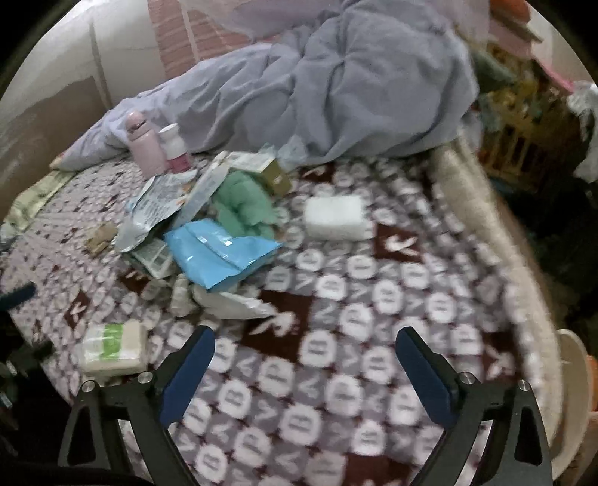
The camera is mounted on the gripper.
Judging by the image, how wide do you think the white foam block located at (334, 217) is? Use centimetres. 6.0 centimetres.
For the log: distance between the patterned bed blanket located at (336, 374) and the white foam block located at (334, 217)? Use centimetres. 13.5 centimetres.
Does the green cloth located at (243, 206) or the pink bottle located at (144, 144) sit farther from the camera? The pink bottle.
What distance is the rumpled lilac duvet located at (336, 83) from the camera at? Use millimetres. 226 millimetres.
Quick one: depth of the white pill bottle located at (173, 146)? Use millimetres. 348 millimetres.
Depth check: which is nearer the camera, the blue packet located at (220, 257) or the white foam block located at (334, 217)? The blue packet.
